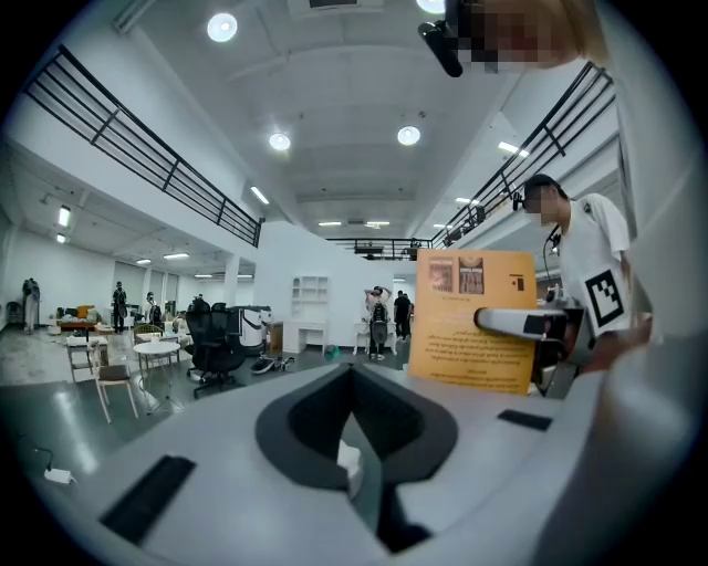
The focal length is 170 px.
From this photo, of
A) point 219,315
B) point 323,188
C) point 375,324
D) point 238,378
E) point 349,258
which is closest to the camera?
point 238,378

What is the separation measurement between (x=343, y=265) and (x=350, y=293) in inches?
28.45

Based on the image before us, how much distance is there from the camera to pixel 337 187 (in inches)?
240.92

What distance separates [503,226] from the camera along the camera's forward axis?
7.541 ft

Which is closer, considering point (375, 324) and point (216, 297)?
point (375, 324)

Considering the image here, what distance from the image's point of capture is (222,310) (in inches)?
88.68

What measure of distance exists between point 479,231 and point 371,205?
5.24m

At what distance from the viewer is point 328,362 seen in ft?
9.96

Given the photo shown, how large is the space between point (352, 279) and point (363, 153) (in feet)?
13.29

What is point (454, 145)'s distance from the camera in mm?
3250

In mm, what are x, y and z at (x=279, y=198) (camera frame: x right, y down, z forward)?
(-2720, -3123, 5471)

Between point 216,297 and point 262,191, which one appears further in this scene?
point 216,297

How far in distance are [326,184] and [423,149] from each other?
367.8cm

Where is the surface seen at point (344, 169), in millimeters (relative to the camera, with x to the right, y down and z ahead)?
(-305, -3997, 5208)

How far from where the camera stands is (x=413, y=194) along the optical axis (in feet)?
20.69

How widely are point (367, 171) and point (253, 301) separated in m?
5.62

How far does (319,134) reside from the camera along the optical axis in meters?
3.76

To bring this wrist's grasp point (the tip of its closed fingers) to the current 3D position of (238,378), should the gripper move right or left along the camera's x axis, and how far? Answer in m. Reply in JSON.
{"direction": "left", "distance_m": 1.645}

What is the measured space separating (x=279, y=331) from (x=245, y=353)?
101.2 centimetres

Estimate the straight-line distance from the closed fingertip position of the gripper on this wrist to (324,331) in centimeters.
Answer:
367.0

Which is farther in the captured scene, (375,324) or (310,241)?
(310,241)

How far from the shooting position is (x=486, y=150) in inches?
128.33

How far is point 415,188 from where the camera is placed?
5944mm

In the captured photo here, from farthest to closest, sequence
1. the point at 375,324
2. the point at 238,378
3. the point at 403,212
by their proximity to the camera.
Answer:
the point at 403,212 → the point at 375,324 → the point at 238,378

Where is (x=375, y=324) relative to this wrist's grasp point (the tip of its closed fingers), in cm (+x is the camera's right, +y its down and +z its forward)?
(42.0, 74.7, 303.0)

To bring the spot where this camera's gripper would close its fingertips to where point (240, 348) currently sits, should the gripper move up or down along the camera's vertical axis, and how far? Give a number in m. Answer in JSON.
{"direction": "down", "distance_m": 1.259}

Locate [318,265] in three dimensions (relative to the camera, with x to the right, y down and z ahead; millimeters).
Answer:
(-901, -440, 4194)
